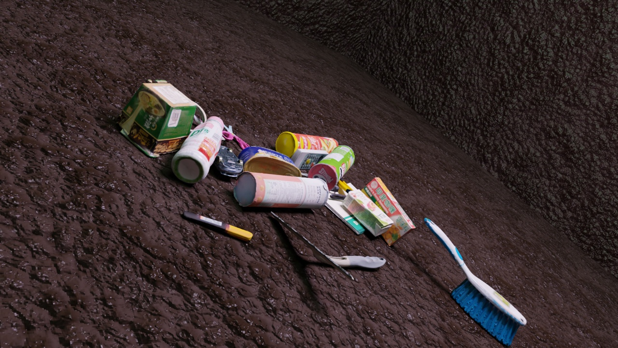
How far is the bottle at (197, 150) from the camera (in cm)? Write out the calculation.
Opposite edges: (215, 116), (182, 181)
Actual span across the view: about 14.6 cm
Span in the image = sqrt((215 - 182)^2 + (181 - 116)^2) = 73 px
Focal length: about 440 px
Depth = focal length * actual span / span in the image = 440 * 14.6 / 73 = 88.0 cm
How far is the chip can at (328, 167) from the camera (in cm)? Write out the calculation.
Opposite edges: (347, 146), (321, 179)
Actual span across the view: about 10.8 cm
Span in the image = sqrt((347 - 321)^2 + (179 - 146)^2) = 42 px
Depth = focal length * actual span / span in the image = 440 * 10.8 / 42 = 113.1 cm
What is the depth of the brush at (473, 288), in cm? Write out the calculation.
Opposite edges: (423, 219), (523, 324)
Actual span across the view: about 33.3 cm
Span in the image = sqrt((523 - 423)^2 + (324 - 219)^2) = 145 px
Depth = focal length * actual span / span in the image = 440 * 33.3 / 145 = 101.0 cm
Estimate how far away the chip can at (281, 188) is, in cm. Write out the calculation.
Opposite edges: (233, 189), (329, 192)
Actual span across the view: about 20.0 cm
Span in the image = sqrt((329 - 233)^2 + (192 - 189)^2) = 96 px
Depth = focal length * actual span / span in the image = 440 * 20.0 / 96 = 91.7 cm
